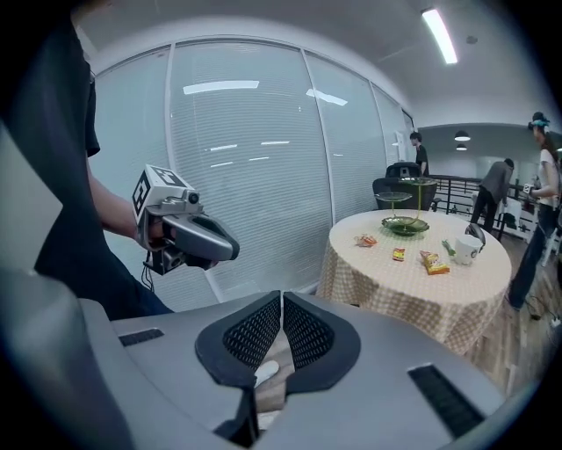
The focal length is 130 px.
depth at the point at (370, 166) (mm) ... 1265
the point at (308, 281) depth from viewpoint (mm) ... 1214
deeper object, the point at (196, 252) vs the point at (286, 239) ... point at (286, 239)
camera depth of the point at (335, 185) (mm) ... 1101
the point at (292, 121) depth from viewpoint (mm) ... 841
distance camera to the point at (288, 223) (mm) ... 996
